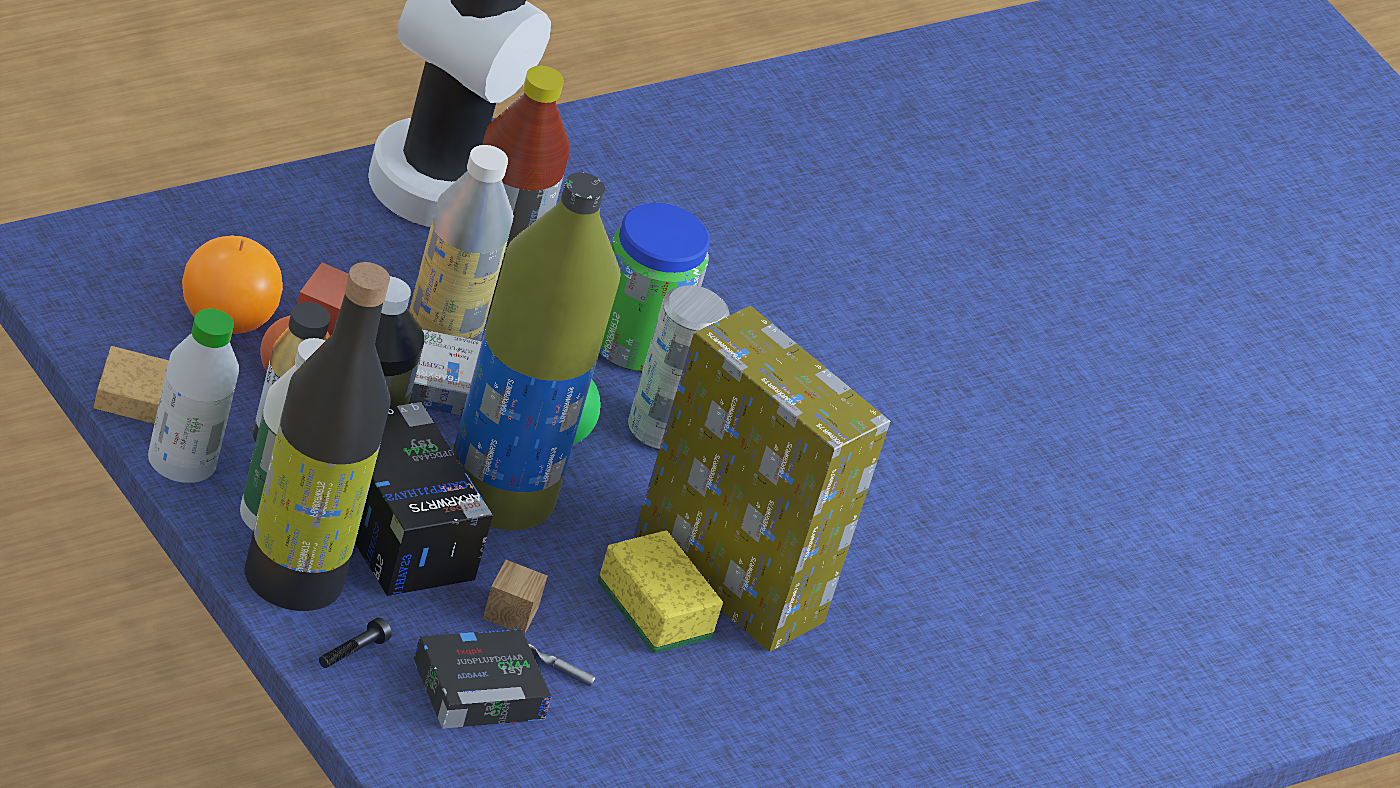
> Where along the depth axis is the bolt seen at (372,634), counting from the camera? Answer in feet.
15.2ft
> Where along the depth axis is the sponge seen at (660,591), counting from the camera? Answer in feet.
15.4ft
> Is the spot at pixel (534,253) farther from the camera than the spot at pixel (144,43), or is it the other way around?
the spot at pixel (144,43)
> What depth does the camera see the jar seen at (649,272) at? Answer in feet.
16.0ft
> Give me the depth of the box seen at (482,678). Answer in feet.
15.1ft
